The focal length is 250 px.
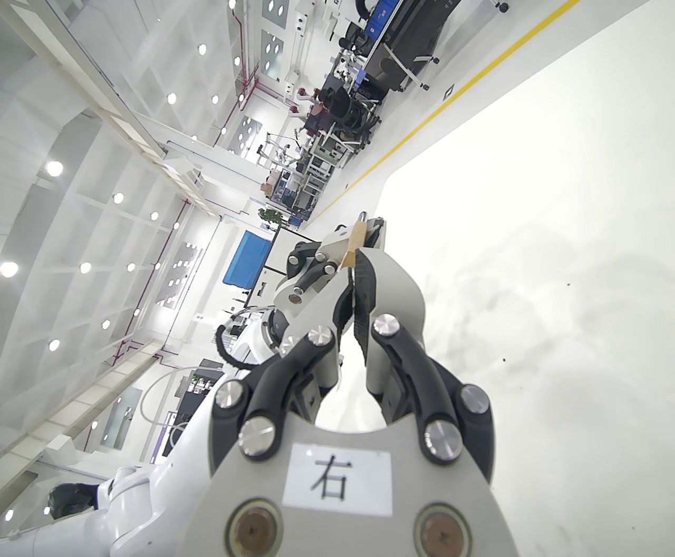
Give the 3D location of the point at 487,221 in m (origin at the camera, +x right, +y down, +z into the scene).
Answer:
(0.174, -0.048, 0.288)

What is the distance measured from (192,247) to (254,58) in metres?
4.418

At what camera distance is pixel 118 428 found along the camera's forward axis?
437.8 centimetres

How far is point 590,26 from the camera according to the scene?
1.002 metres

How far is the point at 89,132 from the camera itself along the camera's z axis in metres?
2.882

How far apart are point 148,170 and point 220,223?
1763mm

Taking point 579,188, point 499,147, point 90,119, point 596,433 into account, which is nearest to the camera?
point 596,433

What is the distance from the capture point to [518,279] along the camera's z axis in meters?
0.228

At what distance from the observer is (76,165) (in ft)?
9.401

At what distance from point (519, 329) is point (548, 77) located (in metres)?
0.293

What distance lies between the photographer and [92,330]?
13.440 feet

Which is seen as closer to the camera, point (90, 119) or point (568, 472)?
point (568, 472)

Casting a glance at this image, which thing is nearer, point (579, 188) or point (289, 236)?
point (579, 188)

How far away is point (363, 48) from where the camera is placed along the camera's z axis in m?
3.619

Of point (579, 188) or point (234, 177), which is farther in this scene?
point (234, 177)

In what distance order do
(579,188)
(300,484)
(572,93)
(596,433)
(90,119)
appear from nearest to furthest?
1. (300,484)
2. (596,433)
3. (579,188)
4. (572,93)
5. (90,119)

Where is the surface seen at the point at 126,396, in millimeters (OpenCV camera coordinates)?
(-4041, 2574, 4516)

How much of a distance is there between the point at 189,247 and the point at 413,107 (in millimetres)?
5181

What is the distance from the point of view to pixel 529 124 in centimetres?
27.7

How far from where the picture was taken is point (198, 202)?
218.53 inches

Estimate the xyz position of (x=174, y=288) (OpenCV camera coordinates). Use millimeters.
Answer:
(-3584, 545, 5435)

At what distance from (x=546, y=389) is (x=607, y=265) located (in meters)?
0.099

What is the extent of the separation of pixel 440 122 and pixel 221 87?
518.3 cm
